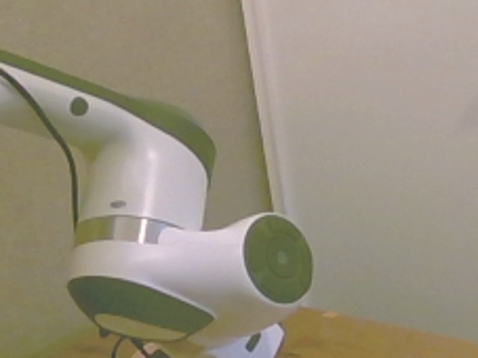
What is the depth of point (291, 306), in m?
0.623
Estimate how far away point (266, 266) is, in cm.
60.3
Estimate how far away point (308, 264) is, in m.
0.633
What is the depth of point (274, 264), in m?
0.609
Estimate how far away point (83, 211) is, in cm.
62.5
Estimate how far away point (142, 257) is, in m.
0.590
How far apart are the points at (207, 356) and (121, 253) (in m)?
0.166
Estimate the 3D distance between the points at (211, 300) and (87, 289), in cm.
8.9
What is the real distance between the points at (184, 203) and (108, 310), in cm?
9.7
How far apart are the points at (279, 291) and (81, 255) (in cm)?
14.6
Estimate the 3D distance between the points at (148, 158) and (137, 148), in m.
0.012
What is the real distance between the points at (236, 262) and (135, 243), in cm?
7.4
